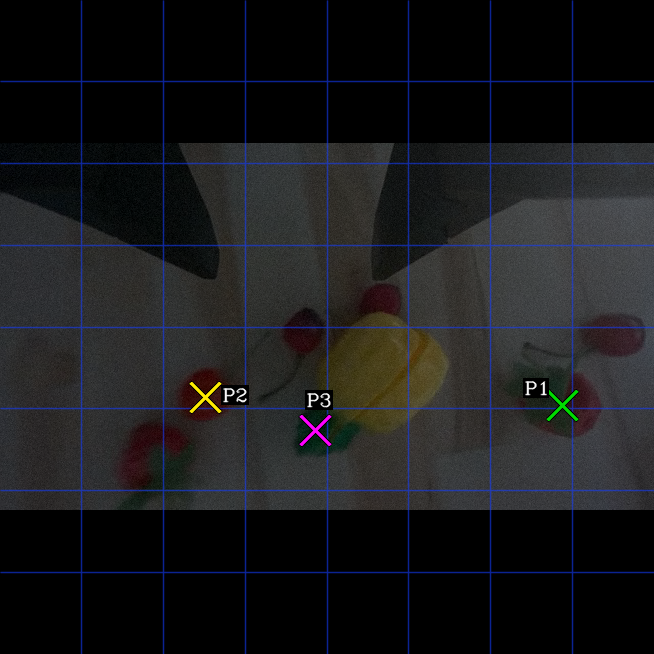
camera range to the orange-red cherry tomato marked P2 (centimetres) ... 15.5
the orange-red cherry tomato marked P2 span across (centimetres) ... 2.4
